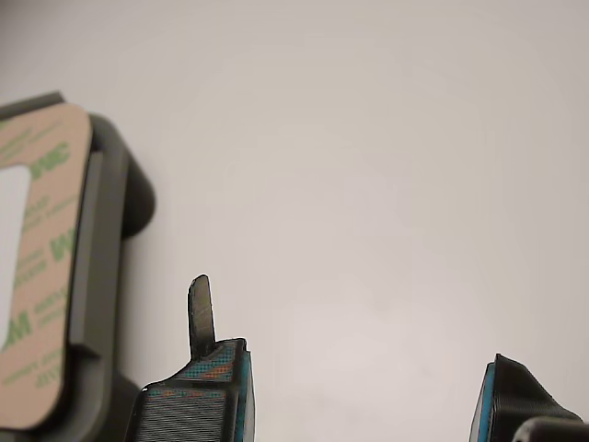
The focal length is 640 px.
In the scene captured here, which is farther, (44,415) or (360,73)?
(360,73)

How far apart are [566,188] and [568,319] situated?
70mm

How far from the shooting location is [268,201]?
32.1 centimetres

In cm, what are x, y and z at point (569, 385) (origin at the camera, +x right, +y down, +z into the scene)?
(11.9, 6.8, 25.4)

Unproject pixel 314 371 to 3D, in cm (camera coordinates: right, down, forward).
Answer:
(0.5, 6.1, 28.1)

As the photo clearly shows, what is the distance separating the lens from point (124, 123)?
1.175 ft

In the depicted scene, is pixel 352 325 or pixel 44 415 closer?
pixel 44 415

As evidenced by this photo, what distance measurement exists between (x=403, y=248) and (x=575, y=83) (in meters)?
0.145

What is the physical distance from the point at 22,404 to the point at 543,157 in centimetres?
27.5

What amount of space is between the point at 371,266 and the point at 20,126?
19.0 centimetres

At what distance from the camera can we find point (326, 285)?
0.974ft

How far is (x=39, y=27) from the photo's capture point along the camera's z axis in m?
0.417

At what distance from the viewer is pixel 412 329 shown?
28.0 cm

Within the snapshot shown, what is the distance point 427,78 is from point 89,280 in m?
0.209

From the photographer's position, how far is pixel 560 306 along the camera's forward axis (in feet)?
0.890

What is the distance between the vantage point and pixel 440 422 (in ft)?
0.851

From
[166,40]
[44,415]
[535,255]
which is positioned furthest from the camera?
[166,40]

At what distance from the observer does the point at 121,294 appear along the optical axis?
31.3 cm

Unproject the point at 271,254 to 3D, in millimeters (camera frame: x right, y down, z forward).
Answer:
(-15, 10, 308)

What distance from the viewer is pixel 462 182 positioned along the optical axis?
307 mm

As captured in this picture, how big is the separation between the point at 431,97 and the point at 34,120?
210mm

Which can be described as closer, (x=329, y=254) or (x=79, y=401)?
(x=79, y=401)

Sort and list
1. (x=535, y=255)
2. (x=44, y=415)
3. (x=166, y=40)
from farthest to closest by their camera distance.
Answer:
(x=166, y=40), (x=535, y=255), (x=44, y=415)
